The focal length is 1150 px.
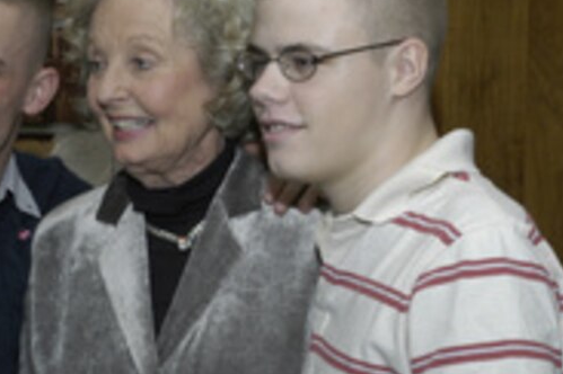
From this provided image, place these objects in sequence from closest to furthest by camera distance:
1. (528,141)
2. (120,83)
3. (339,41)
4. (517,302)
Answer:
(517,302), (339,41), (120,83), (528,141)

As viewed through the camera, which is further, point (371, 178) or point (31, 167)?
point (31, 167)

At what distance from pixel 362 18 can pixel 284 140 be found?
17 cm

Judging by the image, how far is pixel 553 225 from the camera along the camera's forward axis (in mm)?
2721

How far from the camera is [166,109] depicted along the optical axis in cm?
164

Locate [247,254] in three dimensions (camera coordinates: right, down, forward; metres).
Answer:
(-0.05, 0.10, 1.66)

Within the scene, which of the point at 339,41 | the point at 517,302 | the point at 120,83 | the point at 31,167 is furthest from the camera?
the point at 31,167

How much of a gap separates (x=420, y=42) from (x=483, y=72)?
1.49 metres

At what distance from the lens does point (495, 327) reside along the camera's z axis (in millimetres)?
1091

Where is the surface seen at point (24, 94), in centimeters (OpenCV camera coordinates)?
(-40, -14, 177)

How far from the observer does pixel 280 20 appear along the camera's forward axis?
1345 millimetres

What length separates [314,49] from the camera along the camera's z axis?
133 centimetres

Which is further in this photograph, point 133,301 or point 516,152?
point 516,152

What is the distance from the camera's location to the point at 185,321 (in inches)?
63.5

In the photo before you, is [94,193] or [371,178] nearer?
[371,178]

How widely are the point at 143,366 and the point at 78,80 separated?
1.62ft

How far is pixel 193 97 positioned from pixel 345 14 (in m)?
0.40

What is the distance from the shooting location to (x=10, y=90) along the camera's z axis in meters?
1.73

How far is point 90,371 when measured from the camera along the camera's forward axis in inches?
63.9

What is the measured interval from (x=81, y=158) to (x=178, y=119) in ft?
5.70

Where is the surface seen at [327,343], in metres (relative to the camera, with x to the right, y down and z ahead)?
(0.05, 0.18, 1.31)

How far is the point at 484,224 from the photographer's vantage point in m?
1.16

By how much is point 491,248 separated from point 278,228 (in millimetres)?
590
